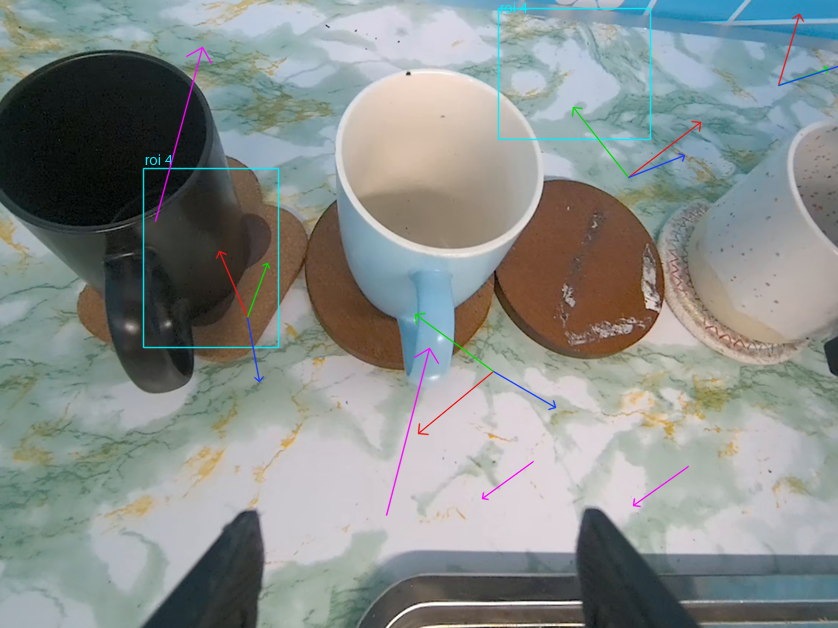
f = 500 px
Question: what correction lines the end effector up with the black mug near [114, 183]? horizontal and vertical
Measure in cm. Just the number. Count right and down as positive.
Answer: (-15.0, -0.3)

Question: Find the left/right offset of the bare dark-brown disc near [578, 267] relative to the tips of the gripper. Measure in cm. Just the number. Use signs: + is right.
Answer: 10.1

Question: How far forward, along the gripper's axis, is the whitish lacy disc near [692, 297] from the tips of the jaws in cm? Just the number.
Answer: 20.2

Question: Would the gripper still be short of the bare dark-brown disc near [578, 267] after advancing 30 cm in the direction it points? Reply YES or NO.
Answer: NO.

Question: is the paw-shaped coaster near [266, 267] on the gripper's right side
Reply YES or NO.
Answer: NO.

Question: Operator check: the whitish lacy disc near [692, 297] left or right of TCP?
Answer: right

